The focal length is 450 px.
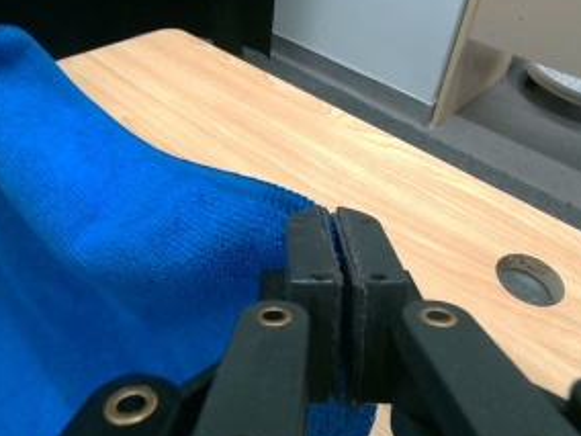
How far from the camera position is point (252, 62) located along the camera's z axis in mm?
1767

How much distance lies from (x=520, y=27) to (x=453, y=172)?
110.3cm

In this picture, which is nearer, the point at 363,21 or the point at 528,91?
the point at 363,21

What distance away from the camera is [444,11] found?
1.35 metres

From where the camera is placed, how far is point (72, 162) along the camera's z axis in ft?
0.59

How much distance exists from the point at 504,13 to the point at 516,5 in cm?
3.8

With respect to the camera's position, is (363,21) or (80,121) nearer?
(80,121)

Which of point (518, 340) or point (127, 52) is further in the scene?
point (127, 52)

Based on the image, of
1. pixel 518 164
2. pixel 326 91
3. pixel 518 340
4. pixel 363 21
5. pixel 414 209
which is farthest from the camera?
pixel 326 91

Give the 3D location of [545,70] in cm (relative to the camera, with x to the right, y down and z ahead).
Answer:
(97.1, -56.2, 168.4)

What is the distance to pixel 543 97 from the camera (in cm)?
176.6

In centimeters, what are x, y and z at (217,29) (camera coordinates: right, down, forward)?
(-26.4, -68.5, 161.1)

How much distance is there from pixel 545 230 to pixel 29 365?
390 mm

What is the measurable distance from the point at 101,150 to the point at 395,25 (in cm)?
149.9

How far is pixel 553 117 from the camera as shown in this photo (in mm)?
1653

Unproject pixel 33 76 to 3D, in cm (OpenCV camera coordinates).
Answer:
(-12.3, -6.8, 21.1)

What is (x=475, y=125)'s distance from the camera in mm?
1591

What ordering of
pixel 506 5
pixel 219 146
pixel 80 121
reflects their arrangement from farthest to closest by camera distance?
pixel 506 5, pixel 219 146, pixel 80 121

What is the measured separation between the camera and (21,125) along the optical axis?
0.19m

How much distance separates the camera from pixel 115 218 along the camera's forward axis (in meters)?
0.16

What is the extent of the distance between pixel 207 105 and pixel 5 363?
12.65 inches

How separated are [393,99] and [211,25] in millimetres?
734

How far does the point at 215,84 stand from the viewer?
0.52 m
